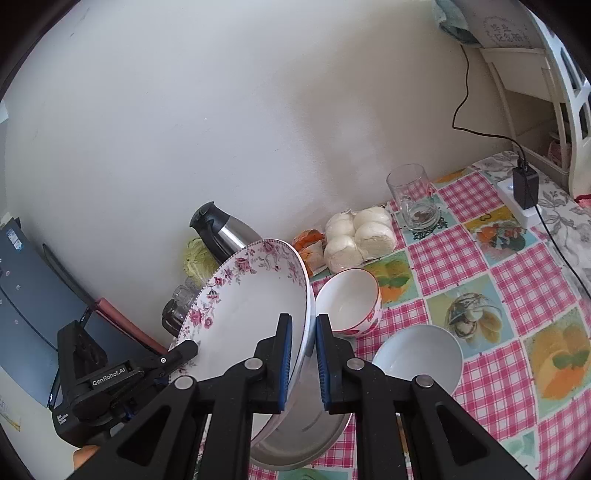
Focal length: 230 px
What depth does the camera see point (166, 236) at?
Its depth is about 73.9 centimeters.
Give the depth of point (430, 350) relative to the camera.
Around 23.3 centimeters.
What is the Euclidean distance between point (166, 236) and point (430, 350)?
About 85.6 centimeters.
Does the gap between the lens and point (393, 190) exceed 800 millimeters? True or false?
false
